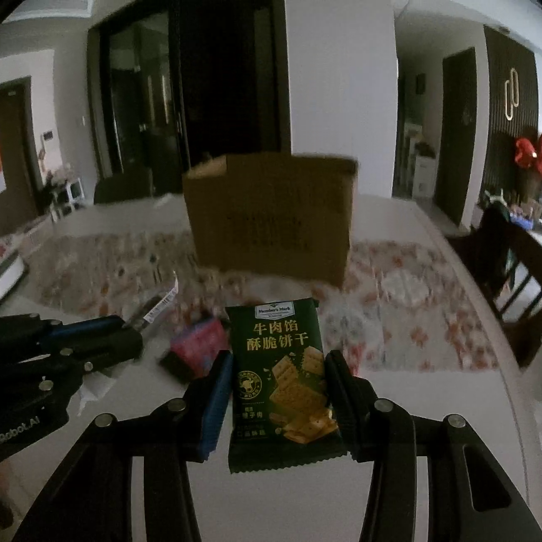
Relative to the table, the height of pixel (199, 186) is 5.3 in.
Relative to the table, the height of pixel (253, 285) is 0.0 in.
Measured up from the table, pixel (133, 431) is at 5.5 in.
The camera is 8.3 in above the table.
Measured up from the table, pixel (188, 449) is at 5.5 in.
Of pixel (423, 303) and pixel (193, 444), pixel (423, 303) is lower.
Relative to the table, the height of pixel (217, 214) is 3.6 in.
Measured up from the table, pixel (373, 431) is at 5.2 in.
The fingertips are 4.1 in off the table.
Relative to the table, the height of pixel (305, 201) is 4.6 in.
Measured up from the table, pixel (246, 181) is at 5.5 in.
